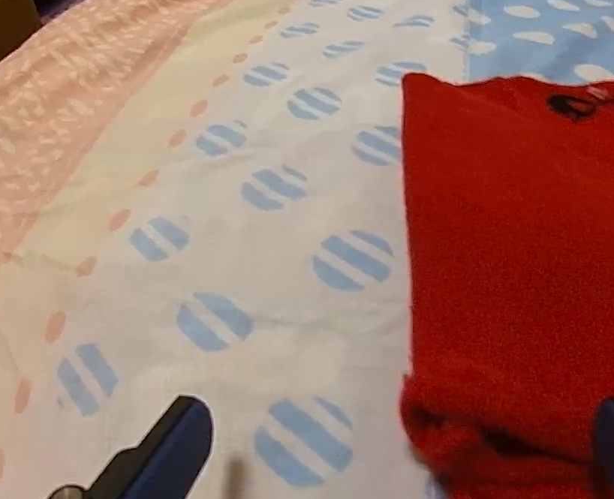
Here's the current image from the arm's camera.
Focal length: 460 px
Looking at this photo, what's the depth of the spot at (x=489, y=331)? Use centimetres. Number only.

11.8

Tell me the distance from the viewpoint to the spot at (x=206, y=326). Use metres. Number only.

0.161

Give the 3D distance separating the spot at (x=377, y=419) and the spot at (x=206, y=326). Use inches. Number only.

2.7

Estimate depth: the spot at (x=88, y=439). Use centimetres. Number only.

13.7

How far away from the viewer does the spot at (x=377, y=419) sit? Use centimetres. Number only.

12.8

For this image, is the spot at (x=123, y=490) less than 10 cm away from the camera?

yes

